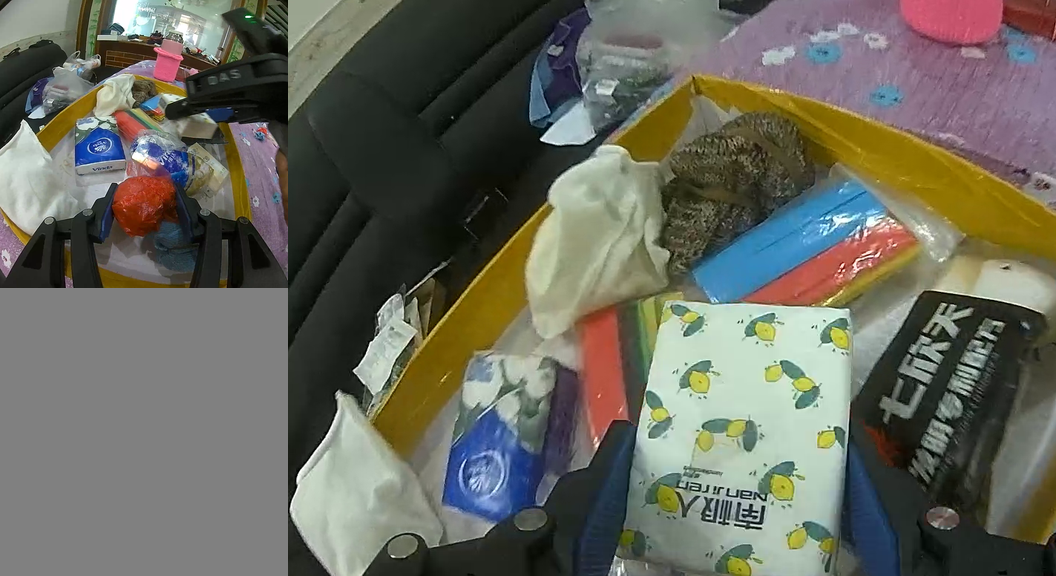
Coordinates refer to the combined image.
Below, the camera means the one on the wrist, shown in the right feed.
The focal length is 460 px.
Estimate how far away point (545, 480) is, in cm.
16.0
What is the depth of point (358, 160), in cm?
65.7
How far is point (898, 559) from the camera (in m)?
0.067
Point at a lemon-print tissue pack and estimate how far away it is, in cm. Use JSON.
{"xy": [744, 441], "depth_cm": 10.5}
